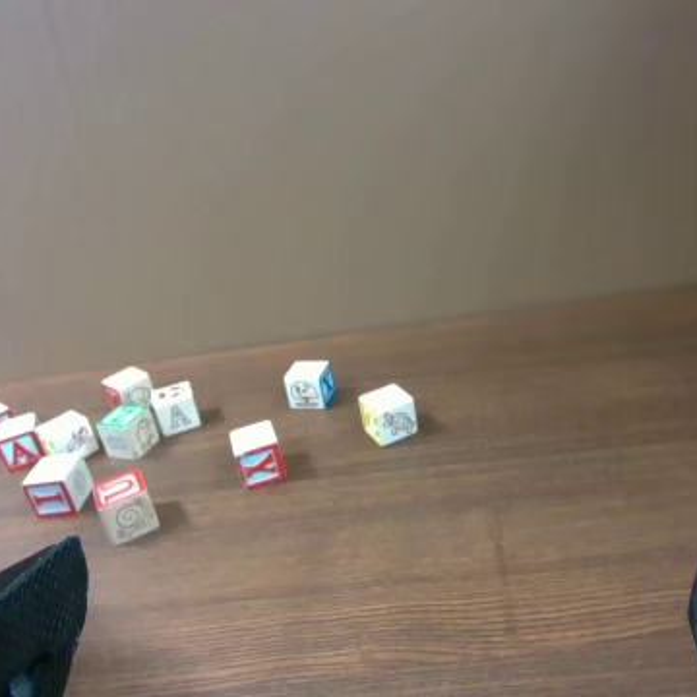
> left or right: which way does the top cube near (310, 374) go to reach the pale cube near (126, 426)?
Options: right | left
left
> Would going 20 cm forward leave the gripper's fingertips short of the pale cube near (126, 426)?
Options: No | Yes
Yes
